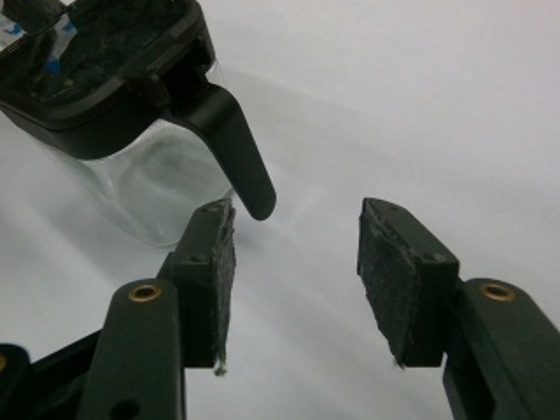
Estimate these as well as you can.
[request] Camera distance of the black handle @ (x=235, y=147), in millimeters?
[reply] 143 mm
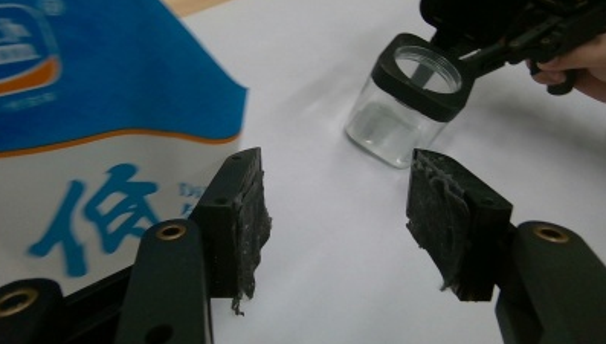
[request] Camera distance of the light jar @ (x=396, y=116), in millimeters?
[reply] 260 mm
